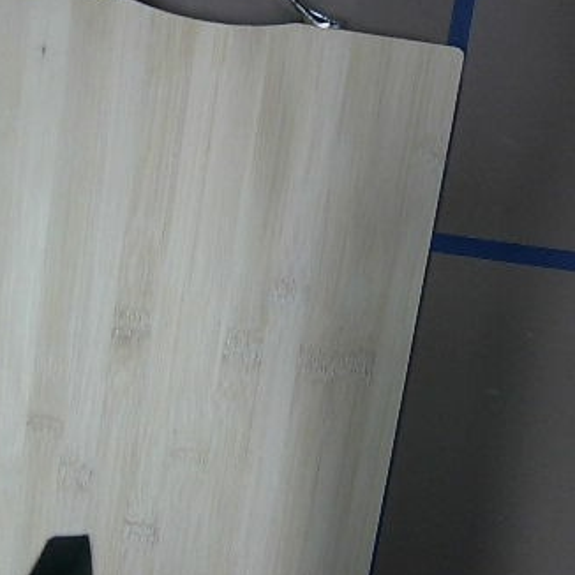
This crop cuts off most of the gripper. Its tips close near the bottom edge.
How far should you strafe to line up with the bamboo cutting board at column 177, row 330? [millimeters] left by 60
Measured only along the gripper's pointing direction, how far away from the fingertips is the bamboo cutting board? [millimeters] 250
